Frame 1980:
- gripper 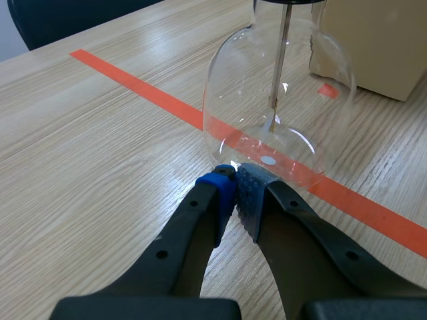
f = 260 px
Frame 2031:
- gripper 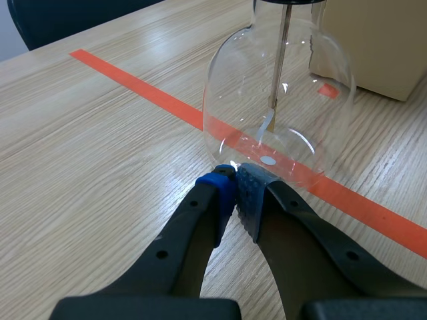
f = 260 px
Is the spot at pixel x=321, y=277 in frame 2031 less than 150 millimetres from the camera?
Yes.
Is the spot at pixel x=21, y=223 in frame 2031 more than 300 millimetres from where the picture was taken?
No.
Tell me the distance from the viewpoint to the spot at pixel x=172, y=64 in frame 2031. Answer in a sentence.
The depth of the spot at pixel x=172, y=64 in frame 2031 is 321 millimetres.
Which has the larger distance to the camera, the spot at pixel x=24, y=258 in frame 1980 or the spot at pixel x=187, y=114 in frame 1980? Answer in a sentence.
Out of the spot at pixel x=24, y=258 in frame 1980 and the spot at pixel x=187, y=114 in frame 1980, the one further from the camera is the spot at pixel x=187, y=114 in frame 1980.
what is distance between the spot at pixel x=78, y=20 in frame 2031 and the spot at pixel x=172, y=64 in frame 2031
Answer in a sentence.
Measured point to point, the spot at pixel x=78, y=20 in frame 2031 and the spot at pixel x=172, y=64 in frame 2031 are 257 millimetres apart.
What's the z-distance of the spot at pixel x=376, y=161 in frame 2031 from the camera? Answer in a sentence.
The camera sees the spot at pixel x=376, y=161 in frame 2031 at a depth of 197 millimetres.
